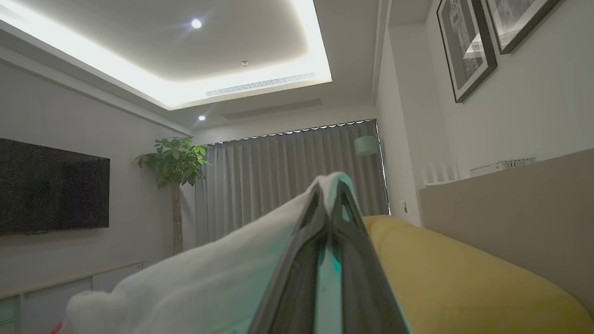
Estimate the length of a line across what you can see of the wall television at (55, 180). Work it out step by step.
Actual span ~ 71.5 cm
Edge pixels: (55, 148), (55, 231)
Span in the image = 231 - 148 = 83 px
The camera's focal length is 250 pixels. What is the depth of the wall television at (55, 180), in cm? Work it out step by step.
Depth = focal length * actual span / span in the image = 250 * 71.5 / 83 = 215.4 cm
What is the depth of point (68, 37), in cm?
215.1
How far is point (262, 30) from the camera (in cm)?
237.5
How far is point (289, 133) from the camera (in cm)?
407.4
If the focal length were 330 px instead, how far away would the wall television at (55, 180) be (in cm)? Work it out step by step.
Depth = focal length * actual span / span in the image = 330 * 71.5 / 83 = 284.3 cm
